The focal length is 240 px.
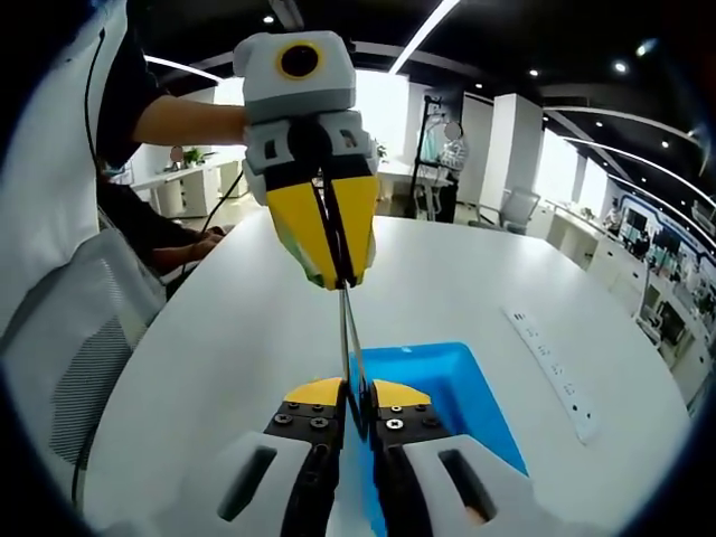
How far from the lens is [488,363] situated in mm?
262

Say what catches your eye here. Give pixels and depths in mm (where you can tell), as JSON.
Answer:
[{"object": "power strip", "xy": [548, 358], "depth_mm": 259}, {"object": "thin metal tweezers", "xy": [344, 319]}]

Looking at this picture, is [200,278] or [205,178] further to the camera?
[205,178]

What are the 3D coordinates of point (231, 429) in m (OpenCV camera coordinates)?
(-0.121, 0.146, 0.162)

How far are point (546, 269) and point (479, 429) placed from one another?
1.974ft

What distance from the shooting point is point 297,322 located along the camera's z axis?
303 millimetres

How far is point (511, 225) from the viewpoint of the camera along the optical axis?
6.255 feet

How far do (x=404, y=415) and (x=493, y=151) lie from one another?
4.54m

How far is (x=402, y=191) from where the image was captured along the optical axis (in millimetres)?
2603

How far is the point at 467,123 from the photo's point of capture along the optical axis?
3.40 metres

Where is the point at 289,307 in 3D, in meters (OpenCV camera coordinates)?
(-0.101, 0.048, 0.328)

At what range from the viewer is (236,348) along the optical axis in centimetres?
24.9

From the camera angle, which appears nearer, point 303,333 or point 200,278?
point 303,333

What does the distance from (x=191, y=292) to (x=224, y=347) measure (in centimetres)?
15.1

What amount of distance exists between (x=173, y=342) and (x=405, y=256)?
45.8 cm

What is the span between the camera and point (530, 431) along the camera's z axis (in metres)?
0.17

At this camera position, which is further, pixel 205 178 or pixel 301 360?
pixel 205 178

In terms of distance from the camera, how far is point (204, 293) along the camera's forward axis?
32.6 centimetres
